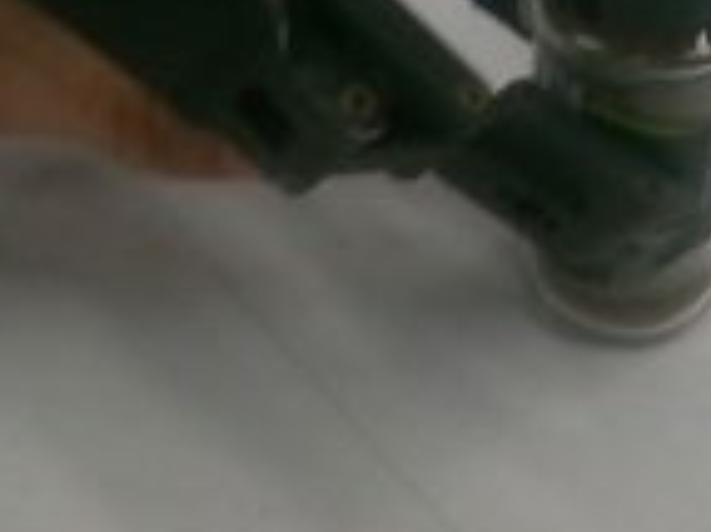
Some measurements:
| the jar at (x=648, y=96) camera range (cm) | 16.6 |
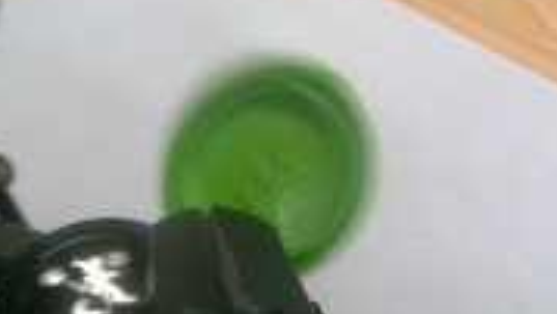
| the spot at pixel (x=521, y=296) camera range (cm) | 24.4 |
